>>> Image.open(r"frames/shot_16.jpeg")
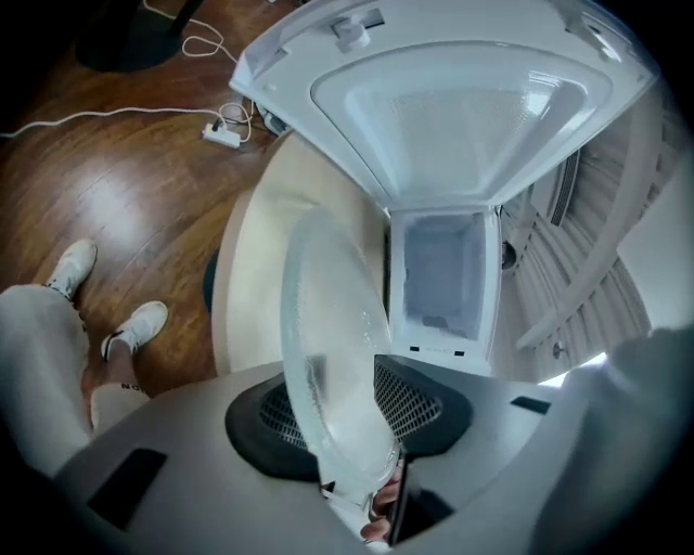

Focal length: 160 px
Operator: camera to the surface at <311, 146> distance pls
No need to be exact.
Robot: ~12 centimeters
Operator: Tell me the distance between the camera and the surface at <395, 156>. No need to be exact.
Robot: ~15 centimeters
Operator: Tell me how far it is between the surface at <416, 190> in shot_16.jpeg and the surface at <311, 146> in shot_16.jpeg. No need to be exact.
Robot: ~19 centimeters
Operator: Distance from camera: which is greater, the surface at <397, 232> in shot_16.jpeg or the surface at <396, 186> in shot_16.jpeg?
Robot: the surface at <397, 232> in shot_16.jpeg
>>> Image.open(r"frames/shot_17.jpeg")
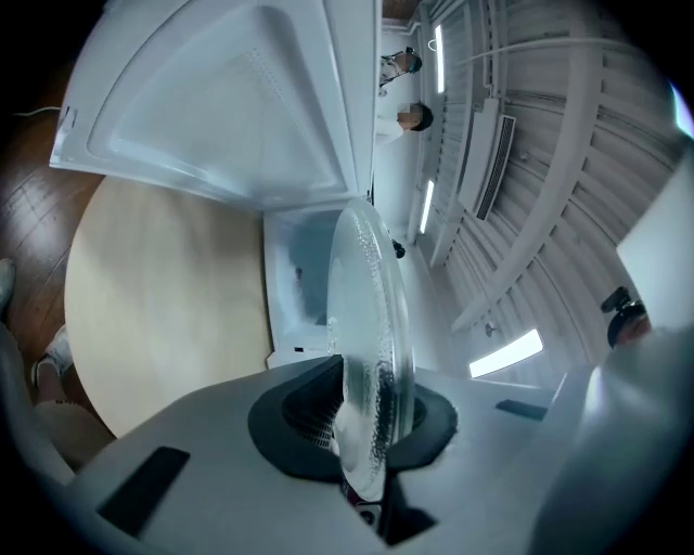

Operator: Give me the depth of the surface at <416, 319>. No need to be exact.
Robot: ~307 centimeters
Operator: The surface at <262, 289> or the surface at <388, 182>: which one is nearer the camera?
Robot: the surface at <262, 289>
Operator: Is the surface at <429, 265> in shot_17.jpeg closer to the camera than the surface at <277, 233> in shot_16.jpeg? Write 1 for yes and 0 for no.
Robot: 0
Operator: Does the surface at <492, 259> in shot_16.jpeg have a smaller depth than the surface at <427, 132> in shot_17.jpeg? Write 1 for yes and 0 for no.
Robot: 1
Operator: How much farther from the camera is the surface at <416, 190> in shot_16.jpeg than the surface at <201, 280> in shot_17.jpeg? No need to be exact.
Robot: 5 centimeters
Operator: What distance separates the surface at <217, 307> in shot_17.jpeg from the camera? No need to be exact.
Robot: ~23 centimeters
